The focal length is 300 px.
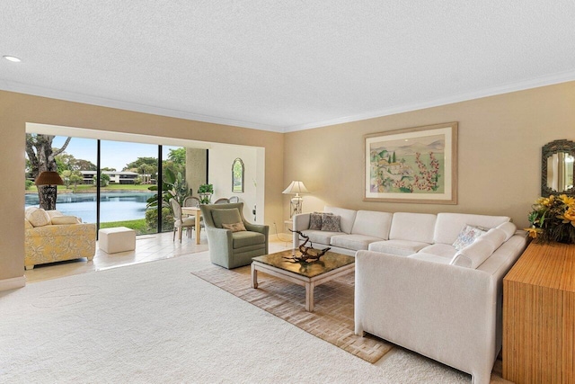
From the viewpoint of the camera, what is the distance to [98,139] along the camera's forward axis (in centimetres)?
690

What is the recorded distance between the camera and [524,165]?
3.84m

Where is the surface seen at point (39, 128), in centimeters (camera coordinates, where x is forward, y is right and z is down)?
(474, -389, -100)

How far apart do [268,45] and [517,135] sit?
3391 millimetres

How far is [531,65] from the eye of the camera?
3.26 metres

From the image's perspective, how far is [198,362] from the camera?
2242 millimetres

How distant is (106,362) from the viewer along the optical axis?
2.24 m

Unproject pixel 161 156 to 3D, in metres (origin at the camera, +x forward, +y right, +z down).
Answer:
(7.91, -3.31, -0.92)

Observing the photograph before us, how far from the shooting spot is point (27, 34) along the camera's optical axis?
2.57 m

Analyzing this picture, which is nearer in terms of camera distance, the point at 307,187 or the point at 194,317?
the point at 194,317

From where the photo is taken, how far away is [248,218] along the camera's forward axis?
8.02 meters

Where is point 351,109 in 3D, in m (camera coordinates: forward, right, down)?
(5.16, 1.10, -1.42)

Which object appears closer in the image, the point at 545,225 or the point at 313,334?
the point at 313,334

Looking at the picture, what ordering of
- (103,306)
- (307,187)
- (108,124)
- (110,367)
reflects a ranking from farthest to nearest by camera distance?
(307,187) > (108,124) > (103,306) > (110,367)

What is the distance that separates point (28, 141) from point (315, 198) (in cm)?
601

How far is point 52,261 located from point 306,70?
15.7 feet

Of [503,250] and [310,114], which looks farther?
[310,114]

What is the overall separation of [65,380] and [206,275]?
2.28m

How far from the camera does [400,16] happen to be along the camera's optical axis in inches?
90.4

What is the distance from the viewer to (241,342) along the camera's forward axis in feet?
8.29

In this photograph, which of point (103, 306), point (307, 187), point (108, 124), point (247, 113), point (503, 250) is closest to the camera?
point (503, 250)

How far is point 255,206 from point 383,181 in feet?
11.7

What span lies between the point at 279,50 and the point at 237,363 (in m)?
2.72
